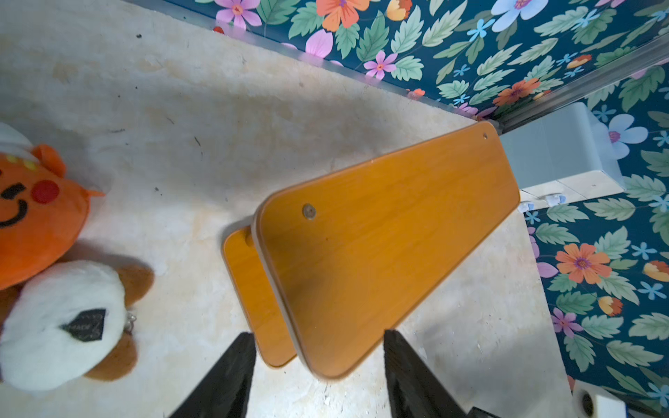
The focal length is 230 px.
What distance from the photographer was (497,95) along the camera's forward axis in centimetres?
55.9

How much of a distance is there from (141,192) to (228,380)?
20.9cm

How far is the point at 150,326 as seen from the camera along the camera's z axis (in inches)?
7.72

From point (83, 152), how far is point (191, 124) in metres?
0.089

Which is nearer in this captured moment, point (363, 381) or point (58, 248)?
point (58, 248)

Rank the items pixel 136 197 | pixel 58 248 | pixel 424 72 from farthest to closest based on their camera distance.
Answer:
pixel 424 72 → pixel 136 197 → pixel 58 248

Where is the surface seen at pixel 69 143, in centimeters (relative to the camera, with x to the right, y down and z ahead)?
(-21.3, -5.3, 19.5)

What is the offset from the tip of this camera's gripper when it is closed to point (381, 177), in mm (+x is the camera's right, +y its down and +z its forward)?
(39, -72, 65)

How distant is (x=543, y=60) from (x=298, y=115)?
1.746 feet

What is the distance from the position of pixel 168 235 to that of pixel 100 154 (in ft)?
0.282

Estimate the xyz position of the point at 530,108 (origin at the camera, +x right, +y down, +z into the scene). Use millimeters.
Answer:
(542, -250, 611)

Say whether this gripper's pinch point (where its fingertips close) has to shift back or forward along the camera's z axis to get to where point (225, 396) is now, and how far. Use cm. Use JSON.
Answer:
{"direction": "back", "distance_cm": 2.9}

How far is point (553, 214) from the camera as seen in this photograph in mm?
598

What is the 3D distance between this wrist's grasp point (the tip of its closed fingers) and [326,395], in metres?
0.216

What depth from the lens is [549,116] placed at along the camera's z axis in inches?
18.32

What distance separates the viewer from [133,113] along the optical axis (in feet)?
0.730

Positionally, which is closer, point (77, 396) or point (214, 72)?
point (77, 396)

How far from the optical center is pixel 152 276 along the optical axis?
201mm

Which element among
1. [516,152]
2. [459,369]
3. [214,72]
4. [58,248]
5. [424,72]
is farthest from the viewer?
[516,152]

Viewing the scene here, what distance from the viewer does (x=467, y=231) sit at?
0.655 ft

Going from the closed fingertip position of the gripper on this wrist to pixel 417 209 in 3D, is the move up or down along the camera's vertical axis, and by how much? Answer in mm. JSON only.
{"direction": "up", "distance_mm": 51}

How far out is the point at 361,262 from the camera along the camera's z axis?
0.453 ft

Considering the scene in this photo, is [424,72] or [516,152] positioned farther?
[516,152]

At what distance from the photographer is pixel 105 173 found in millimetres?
203

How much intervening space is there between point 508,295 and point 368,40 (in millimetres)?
543

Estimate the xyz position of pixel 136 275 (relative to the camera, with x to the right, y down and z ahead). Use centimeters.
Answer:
(-15.2, 5.0, 18.9)

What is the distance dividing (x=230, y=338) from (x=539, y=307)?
69.0cm
